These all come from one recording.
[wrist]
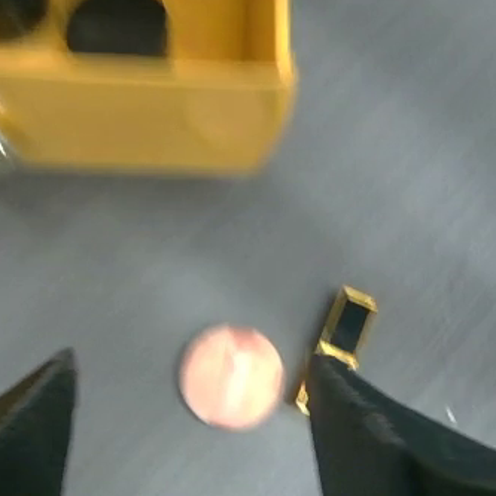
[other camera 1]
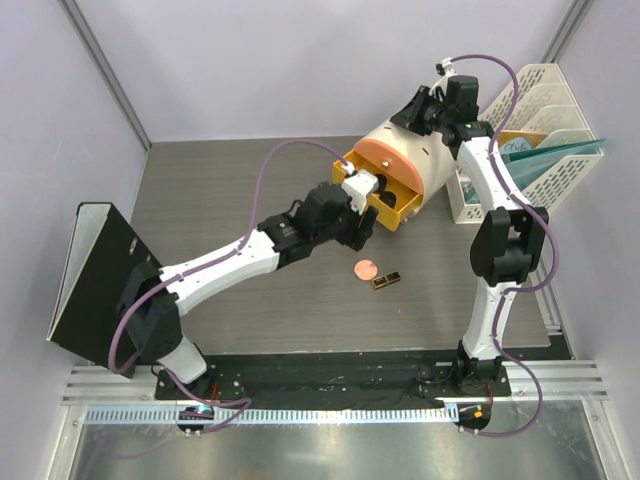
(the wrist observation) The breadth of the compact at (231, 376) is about 2.4 in.
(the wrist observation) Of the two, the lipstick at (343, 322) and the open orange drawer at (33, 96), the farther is the lipstick.
